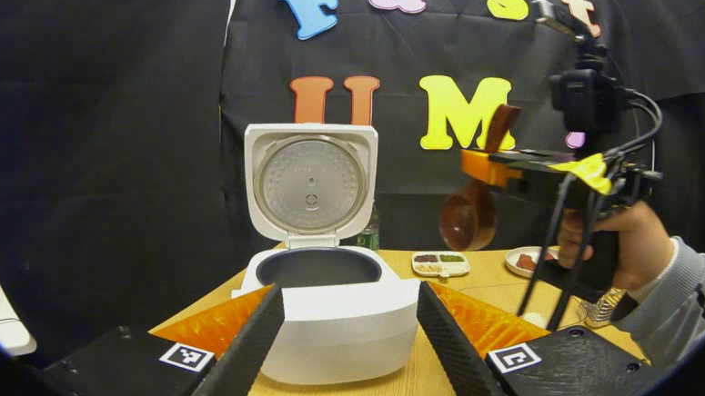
camera depth of pixel [284, 359] (centimetres)	27
range to pixel [360, 111] (centimetres)	104
depth reading for pixel [317, 184] (centimetres)	50
depth to pixel [145, 212] (centimetres)	78
pixel [299, 99] z distance from camera (centimetres)	107
